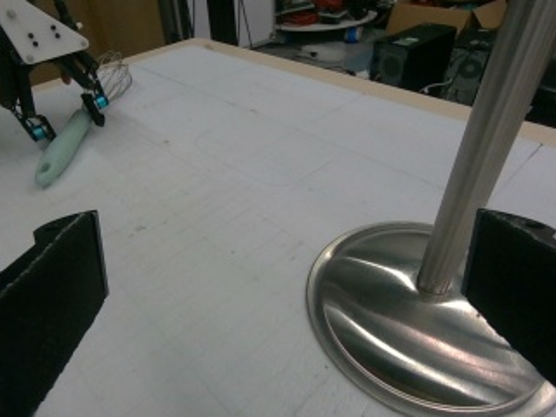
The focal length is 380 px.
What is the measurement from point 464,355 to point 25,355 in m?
0.20

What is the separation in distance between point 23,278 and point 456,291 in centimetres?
21.9

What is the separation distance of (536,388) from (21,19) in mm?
437

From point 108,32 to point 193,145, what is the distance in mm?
1768

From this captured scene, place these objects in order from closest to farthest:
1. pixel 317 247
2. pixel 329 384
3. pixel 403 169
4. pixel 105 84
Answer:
pixel 329 384, pixel 317 247, pixel 403 169, pixel 105 84

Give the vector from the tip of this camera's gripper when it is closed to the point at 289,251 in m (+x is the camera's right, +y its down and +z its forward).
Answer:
(0.009, 0.022, 0.159)

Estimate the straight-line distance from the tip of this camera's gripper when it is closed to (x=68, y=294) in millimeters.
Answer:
58

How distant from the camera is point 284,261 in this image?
0.26 meters

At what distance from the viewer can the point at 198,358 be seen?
20.7 centimetres

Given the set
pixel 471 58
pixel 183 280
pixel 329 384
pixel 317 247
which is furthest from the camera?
pixel 471 58

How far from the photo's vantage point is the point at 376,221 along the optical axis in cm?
29.0

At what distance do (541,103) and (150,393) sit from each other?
3.738ft

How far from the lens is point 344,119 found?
1.405 feet

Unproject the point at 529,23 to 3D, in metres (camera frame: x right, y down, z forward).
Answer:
(0.087, -0.065, 0.140)

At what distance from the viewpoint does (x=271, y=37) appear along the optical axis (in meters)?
2.77

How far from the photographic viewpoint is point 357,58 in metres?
2.54

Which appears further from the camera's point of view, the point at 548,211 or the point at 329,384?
the point at 548,211

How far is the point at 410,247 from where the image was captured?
25.6 centimetres

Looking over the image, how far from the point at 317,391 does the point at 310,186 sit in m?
0.18

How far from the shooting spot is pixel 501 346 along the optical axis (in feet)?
0.64

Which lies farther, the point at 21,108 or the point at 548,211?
the point at 21,108

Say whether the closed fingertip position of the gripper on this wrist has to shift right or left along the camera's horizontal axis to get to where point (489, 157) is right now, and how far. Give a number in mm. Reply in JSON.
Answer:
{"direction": "right", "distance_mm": 91}

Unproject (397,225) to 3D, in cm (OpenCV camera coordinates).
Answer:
(8.4, 1.2, 27.8)

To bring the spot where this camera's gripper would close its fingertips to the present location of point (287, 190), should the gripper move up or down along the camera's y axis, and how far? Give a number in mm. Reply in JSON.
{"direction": "up", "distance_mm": 24}

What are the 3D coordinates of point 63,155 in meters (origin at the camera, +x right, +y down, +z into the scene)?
(-0.218, -0.054, 0.363)

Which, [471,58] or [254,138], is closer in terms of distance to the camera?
[254,138]

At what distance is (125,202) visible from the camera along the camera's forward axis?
32.3 cm
